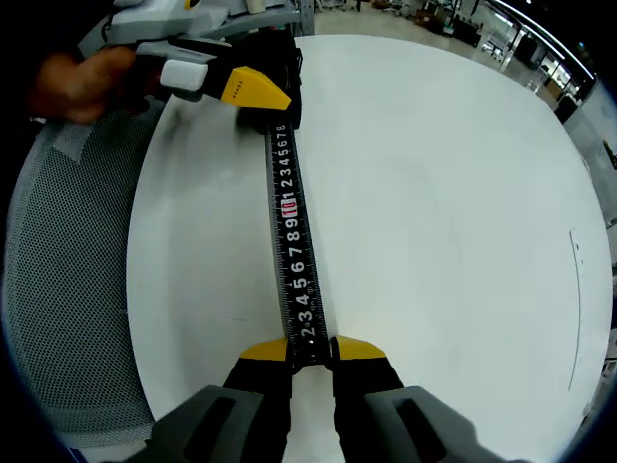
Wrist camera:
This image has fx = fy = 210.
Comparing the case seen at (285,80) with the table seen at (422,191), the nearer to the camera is the case.
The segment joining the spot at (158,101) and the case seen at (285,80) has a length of 10.1 inches.
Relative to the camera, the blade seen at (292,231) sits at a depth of 5.1 inches.
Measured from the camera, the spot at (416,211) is 5.9 inches away.
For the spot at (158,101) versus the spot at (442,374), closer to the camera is the spot at (442,374).
